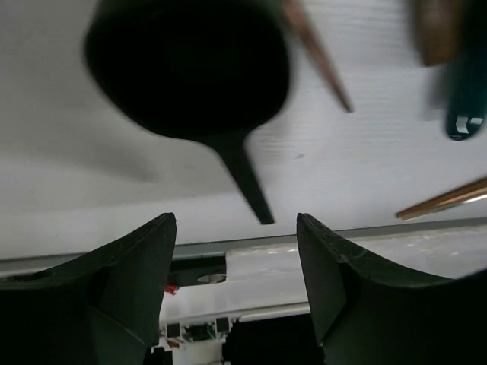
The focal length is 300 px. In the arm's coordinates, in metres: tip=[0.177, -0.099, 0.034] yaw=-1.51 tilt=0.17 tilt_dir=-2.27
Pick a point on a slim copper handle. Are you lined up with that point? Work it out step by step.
Slim copper handle: at (474, 192)
Going straight down, the gripper lands at: (229, 178)
Gap right in the image ≈ 0.174 m
Gap up in the image ≈ -0.048 m
Image right, in the arm's axes = (cos(yaw), sin(yaw)) = (cos(-1.51), sin(-1.51)) = (0.061, -0.998)
Image up, in the arm's axes = (-sin(yaw), cos(yaw)) = (0.998, 0.061)
Move = gap right * image right + gap up * image up = 0.174 * (0.061, -0.998) + (-0.048) * (0.998, 0.061) = (-0.037, -0.177) m
Target = tip + move = (0.177, -0.099) + (-0.037, -0.177) = (0.140, -0.276) m
Length of the move = sqrt((-0.037)^2 + (-0.177)^2) = 0.181 m
Lined up (within 0.02 m)? 0.181 >= 0.02, so no
